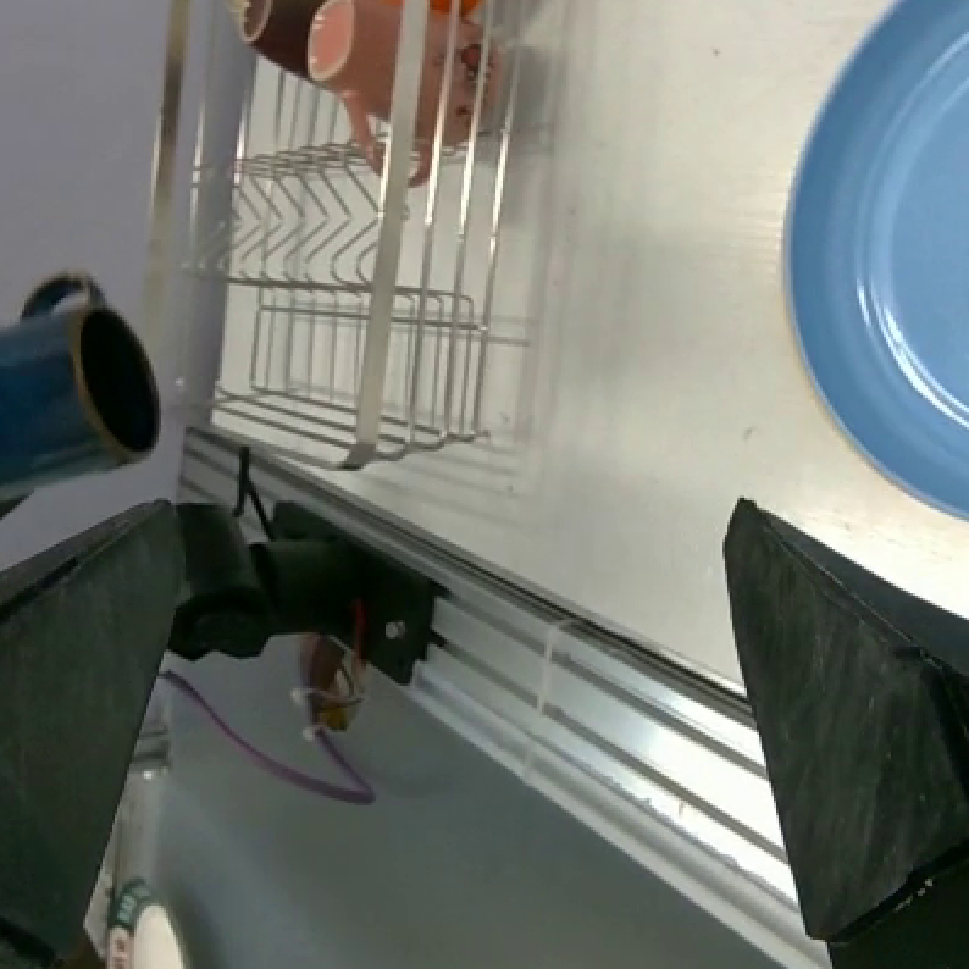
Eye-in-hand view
Prompt: To move the dark blue mug at (64, 372) toward the middle of the image, do I slide it left or right?
(a) left
(b) right
Response: (b) right

Prompt: Should a centred tool travel towards or away from the right side of the frame to grab the dark blue mug at (64, 372)?
(a) away from
(b) towards
Response: (a) away from

